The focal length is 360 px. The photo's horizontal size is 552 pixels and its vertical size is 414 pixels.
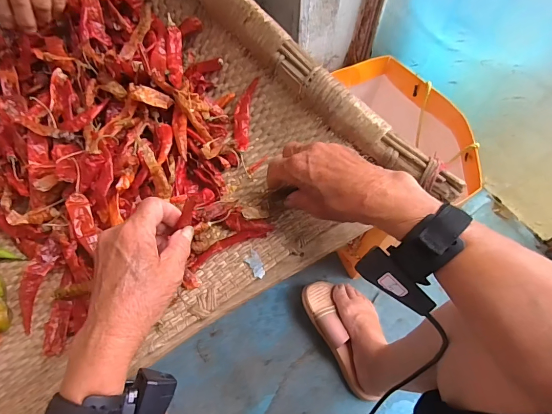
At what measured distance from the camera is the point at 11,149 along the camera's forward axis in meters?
0.411

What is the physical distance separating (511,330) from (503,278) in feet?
0.116

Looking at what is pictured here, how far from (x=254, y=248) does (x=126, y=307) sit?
159 millimetres

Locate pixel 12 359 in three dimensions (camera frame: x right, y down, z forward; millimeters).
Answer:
(-267, 155, 347)

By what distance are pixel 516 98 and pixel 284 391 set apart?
71.3 centimetres

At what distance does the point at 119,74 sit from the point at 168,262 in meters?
0.262

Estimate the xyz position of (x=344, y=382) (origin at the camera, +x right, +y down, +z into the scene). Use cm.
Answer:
(13.5, 34.6, 67.5)

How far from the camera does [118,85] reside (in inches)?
16.85

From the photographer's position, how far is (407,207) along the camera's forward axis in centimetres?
29.0

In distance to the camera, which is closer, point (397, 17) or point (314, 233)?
point (314, 233)

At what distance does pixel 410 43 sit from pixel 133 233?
30.75 inches

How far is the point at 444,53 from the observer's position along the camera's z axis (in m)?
0.780

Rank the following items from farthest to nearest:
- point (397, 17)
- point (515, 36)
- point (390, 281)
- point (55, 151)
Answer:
point (397, 17), point (515, 36), point (55, 151), point (390, 281)

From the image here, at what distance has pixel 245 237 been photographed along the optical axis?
0.393m

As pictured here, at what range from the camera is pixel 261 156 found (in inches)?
17.65

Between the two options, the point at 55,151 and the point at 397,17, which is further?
the point at 397,17

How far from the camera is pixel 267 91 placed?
45.8 cm

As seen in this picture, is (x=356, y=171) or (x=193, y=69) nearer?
(x=356, y=171)

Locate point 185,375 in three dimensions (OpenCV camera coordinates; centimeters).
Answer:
(-18.5, 34.5, 69.9)

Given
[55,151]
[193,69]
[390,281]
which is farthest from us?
[193,69]

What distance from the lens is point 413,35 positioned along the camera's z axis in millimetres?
819

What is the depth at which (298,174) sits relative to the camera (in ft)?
1.116
